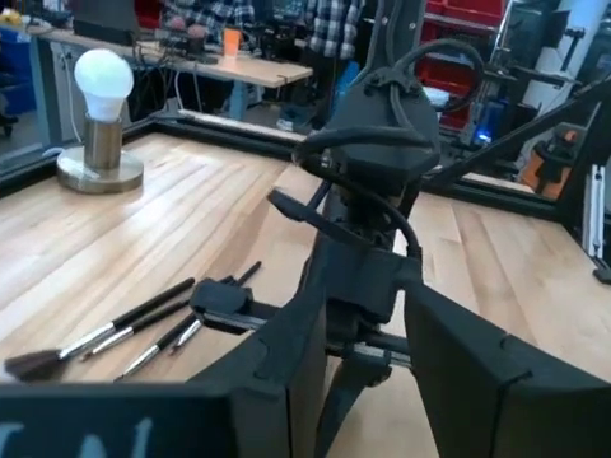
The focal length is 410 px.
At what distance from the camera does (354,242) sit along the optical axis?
238mm

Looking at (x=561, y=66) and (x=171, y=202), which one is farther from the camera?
(x=561, y=66)

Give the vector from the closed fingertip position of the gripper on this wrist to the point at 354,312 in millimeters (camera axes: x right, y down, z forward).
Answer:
(11, 27, 122)

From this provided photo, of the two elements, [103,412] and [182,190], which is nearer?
[103,412]

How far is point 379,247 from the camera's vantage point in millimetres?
246

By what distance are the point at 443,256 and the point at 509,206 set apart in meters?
0.257

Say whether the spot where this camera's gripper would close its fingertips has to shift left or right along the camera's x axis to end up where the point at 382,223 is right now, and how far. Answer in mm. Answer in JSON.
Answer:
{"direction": "right", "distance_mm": 31}

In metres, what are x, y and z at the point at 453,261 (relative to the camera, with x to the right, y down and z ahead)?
(0.182, 0.040, 0.496)

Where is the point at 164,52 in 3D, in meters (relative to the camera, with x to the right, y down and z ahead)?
(-0.640, -0.806, 1.925)

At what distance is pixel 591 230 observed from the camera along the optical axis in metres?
0.592

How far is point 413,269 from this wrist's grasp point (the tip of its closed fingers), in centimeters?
13.8

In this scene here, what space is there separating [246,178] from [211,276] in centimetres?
25.5

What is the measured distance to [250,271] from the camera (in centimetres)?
40.8

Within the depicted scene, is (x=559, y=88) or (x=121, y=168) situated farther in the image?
(x=559, y=88)

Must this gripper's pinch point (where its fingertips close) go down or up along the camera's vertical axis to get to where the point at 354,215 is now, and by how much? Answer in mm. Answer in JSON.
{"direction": "up", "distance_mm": 28}

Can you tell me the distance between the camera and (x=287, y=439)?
61 mm

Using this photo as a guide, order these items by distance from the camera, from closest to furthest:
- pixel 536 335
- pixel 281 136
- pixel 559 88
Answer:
pixel 536 335
pixel 281 136
pixel 559 88

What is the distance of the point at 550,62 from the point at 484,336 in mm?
4142

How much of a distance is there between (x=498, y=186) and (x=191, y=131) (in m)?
0.557

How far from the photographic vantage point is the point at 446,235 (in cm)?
55.6

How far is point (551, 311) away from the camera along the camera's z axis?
43.1cm

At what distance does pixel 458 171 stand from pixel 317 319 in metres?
0.661

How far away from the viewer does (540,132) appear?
24.62 inches

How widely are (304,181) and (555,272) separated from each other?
0.375 meters

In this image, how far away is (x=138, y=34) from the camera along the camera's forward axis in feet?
6.567

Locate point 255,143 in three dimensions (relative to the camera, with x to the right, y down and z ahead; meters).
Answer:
(-0.087, -0.150, 0.729)

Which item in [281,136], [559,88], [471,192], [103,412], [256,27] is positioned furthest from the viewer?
[559,88]
